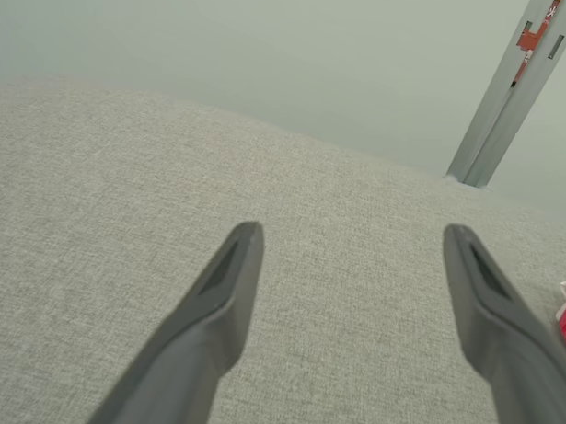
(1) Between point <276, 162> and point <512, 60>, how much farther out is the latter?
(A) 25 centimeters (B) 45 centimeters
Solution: A
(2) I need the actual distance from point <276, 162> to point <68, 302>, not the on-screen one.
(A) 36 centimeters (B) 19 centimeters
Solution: B
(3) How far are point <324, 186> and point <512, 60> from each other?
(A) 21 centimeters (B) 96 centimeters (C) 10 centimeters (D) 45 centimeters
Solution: D
